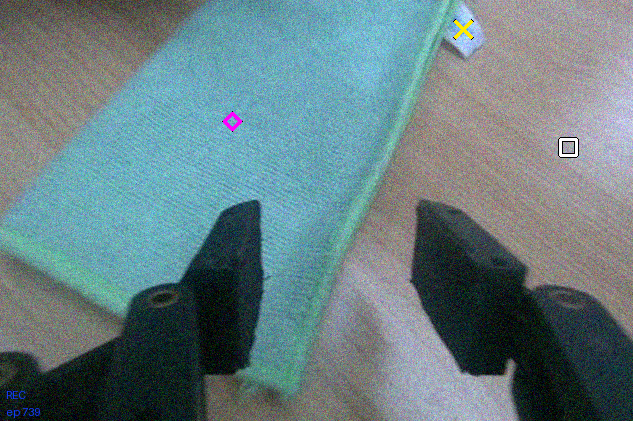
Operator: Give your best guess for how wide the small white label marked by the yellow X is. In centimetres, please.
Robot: approximately 2.2 centimetres
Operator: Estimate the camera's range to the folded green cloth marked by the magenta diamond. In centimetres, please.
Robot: approximately 17.9 centimetres
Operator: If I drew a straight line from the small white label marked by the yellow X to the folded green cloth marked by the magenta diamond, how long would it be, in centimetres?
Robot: approximately 13.6 centimetres
